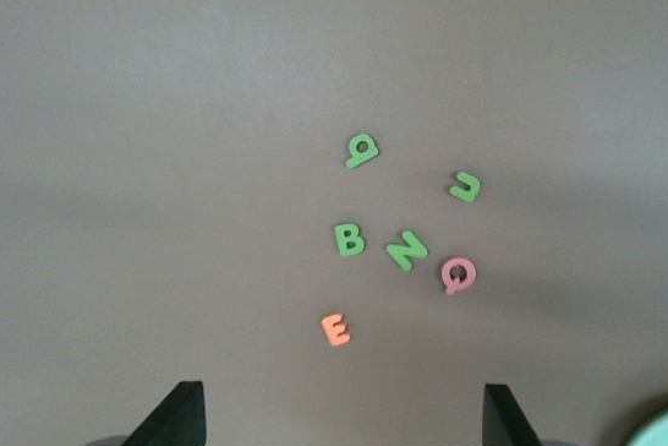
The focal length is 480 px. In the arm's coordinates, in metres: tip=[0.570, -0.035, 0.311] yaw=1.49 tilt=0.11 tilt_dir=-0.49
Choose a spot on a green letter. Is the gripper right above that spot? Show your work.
Green letter: pixel (398, 250)
Going straight down, the gripper lands at: (376, 235)
Error right in the image ≈ 0.021 m
Error up in the image ≈ -0.014 m
Image right, in the arm's axes = (cos(yaw), sin(yaw)) = (cos(1.49), sin(1.49)) = (0.081, 0.997)
Image up, in the arm's axes = (-sin(yaw), cos(yaw)) = (-0.997, 0.081)
Move = error right * image right + error up * image up = 0.021 * (0.081, 0.997) + (-0.014) * (-0.997, 0.081) = (0.016, 0.020) m
Target = tip + move = (0.570, -0.035) + (0.016, 0.020) = (0.586, -0.015) m
Distance to move = sqrt(0.016^2 + 0.020^2) = 0.026 m
Lined up (within 0.02 m)? 0.026 >= 0.02, so no
